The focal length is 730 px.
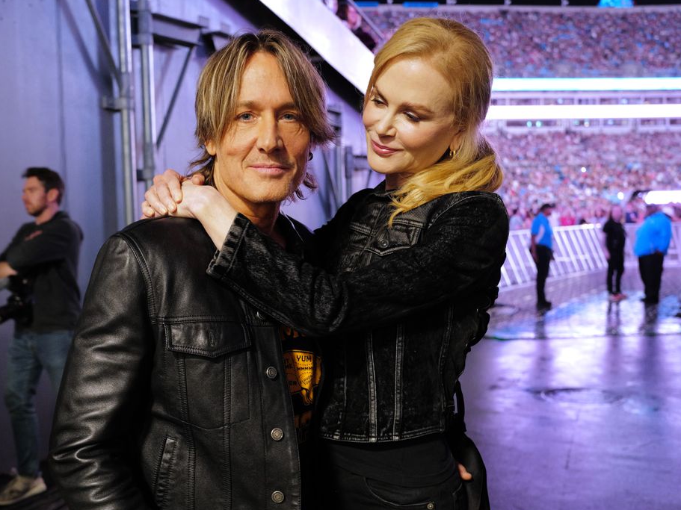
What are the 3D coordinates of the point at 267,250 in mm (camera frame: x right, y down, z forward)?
(-130, -8, 1308)

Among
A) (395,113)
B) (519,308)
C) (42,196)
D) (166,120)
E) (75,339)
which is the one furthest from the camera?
(519,308)

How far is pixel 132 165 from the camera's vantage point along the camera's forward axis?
5.38m

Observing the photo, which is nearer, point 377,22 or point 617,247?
point 617,247

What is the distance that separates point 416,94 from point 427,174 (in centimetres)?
17

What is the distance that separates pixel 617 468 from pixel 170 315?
167 inches

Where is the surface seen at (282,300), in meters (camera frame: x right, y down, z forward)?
(-0.10, 0.08, 1.29)

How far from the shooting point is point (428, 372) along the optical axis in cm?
151

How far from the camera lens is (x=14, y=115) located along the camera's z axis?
465 cm

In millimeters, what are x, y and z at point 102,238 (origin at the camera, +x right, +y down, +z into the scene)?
(-1788, -123, 5468)

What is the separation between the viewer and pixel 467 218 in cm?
145

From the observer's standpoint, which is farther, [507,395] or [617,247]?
[617,247]

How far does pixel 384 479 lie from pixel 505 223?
1.90 feet

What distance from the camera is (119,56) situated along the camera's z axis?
17.4 feet

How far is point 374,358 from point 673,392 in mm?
5956

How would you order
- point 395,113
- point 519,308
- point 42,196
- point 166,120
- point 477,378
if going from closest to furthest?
point 395,113, point 42,196, point 166,120, point 477,378, point 519,308

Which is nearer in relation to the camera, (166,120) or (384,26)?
(166,120)

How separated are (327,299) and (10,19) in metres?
4.20

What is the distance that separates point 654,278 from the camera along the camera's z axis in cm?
1284

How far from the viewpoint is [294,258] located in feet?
4.38

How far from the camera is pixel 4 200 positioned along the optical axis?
458cm

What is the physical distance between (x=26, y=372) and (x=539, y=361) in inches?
219

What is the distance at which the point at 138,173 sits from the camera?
554cm
